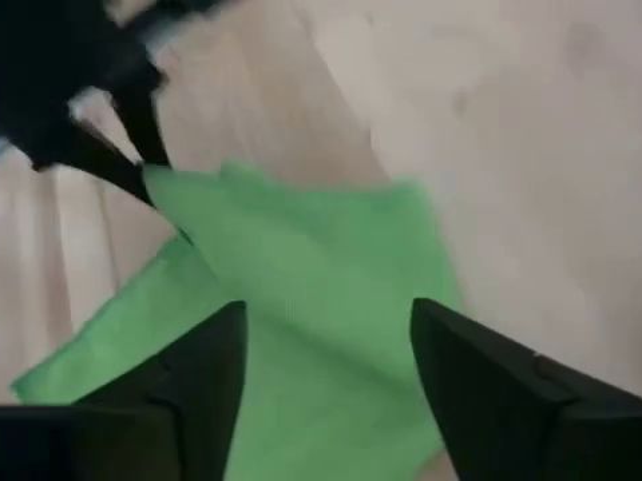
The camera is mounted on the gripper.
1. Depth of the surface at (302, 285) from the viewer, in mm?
229 mm
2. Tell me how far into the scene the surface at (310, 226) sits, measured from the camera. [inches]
9.4 in
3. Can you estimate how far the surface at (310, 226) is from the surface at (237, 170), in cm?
6.8 cm
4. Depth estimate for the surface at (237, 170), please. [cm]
27.1 cm
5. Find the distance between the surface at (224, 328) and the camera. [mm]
86 mm
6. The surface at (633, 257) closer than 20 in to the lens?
yes
